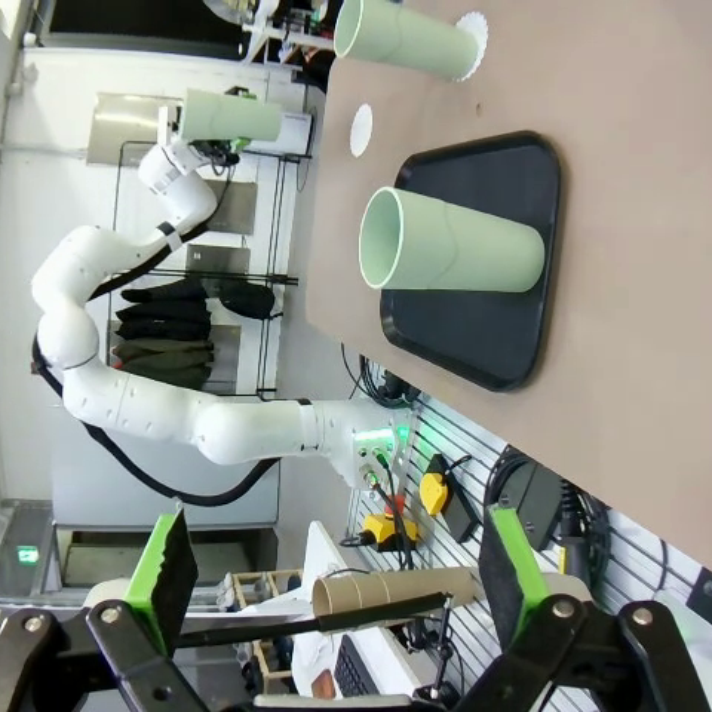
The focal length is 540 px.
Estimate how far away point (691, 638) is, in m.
0.396
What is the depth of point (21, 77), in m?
3.551
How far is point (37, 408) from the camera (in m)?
4.255
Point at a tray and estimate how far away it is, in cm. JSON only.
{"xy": [484, 337], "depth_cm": 56.3}
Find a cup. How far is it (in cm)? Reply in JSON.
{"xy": [420, 244], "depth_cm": 41.5}
